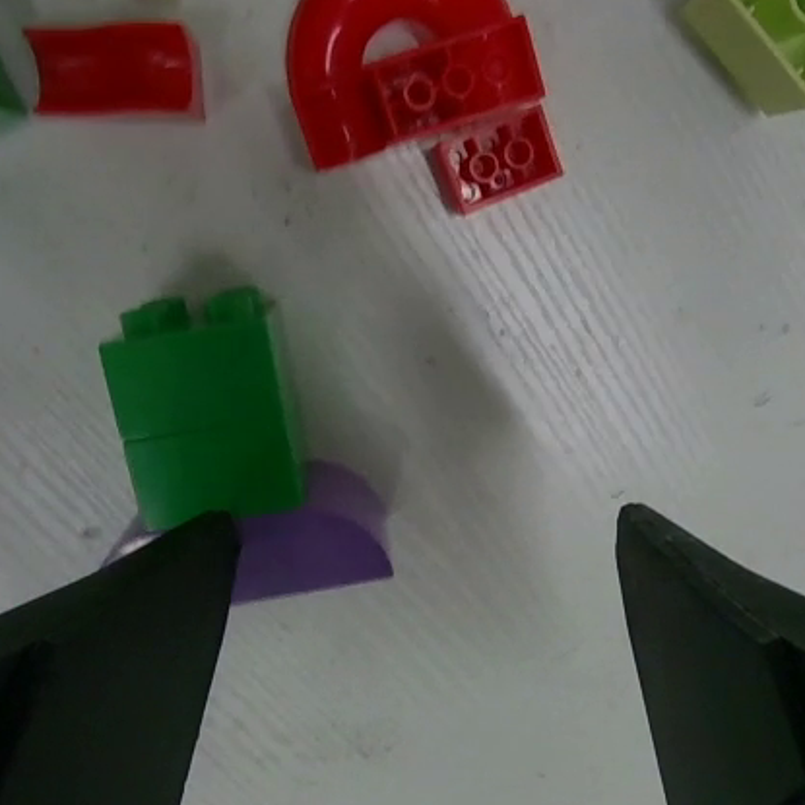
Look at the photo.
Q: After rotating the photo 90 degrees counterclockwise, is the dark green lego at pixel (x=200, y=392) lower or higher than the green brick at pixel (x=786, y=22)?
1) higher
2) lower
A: 2) lower
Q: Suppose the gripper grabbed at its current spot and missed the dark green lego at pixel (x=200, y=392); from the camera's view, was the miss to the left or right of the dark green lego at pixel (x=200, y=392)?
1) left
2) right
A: 2) right
